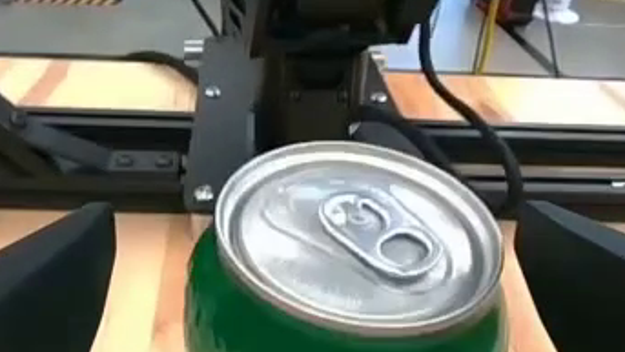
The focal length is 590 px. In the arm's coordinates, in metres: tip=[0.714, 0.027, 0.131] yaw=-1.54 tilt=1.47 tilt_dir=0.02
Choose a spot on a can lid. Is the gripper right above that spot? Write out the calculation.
Can lid: at (363, 238)
Where the gripper would land: (322, 229)
Gap right in the picture ≈ 0.007 m
Gap up in the picture ≈ -0.001 m
Picture right, in the arm's axes = (cos(yaw), sin(yaw)) = (cos(-1.54), sin(-1.54)) = (0.031, -1.000)
Picture up, in the arm's axes = (-sin(yaw), cos(yaw)) = (1.000, 0.031)
Move = gap right × picture right + gap up × picture up = 0.007 × (0.031, -1.000) + (-0.001) × (1.000, 0.031) = (-0.001, -0.007) m
New position = tip + move = (0.714, 0.027) + (-0.001, -0.007) = (0.713, 0.020) m
Length of the move = √((-0.001)² + (-0.007)²) = 0.007 m
Lined up (within 0.02 m)? 0.007 < 0.02, so yes
